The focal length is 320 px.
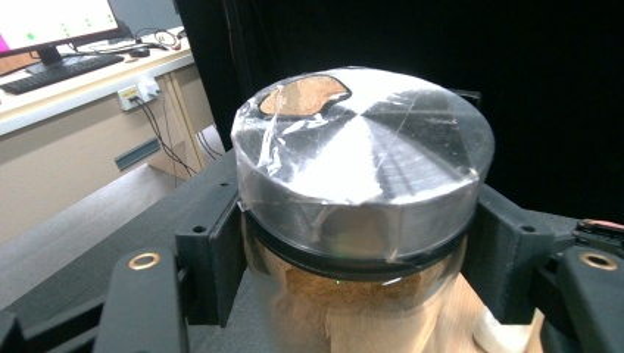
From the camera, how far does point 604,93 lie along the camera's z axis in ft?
2.661

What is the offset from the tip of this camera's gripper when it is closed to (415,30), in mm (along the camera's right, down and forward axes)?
(316, -469, 886)

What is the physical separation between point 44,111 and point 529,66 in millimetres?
1506

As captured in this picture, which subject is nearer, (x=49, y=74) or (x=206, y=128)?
(x=49, y=74)

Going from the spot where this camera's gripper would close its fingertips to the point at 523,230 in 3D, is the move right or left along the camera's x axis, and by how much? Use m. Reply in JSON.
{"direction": "right", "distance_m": 0.040}

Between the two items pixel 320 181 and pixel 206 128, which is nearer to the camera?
pixel 320 181

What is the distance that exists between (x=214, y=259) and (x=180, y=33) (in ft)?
6.514

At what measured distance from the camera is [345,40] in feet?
3.773

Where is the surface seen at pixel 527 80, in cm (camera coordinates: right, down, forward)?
(60.5, -27.2, 89.0)

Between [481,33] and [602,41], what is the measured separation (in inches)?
10.58

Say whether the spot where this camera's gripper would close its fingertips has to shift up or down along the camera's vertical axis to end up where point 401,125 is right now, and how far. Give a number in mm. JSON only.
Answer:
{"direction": "up", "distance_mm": 20}

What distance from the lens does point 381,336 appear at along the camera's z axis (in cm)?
7.9

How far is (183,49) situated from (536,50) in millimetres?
1368

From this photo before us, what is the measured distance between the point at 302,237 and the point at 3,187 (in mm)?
1394

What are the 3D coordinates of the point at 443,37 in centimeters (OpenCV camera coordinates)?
(39.8, -42.2, 96.2)

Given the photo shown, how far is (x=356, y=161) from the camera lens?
0.067m

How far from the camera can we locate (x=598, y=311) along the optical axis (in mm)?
53

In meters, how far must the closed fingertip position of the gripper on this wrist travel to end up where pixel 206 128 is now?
1.692

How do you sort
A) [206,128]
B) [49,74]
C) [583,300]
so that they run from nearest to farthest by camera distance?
[583,300] → [49,74] → [206,128]

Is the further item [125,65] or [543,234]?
[125,65]

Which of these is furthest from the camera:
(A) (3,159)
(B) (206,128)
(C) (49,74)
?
(B) (206,128)

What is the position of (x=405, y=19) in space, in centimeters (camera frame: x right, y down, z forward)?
(29.3, -49.5, 100.1)

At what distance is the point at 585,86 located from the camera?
82.5 cm

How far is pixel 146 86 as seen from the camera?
1319 millimetres

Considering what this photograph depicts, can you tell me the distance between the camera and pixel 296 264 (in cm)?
7.0

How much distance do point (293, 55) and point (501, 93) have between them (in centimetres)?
77.3

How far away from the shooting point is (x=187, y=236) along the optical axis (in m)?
0.072
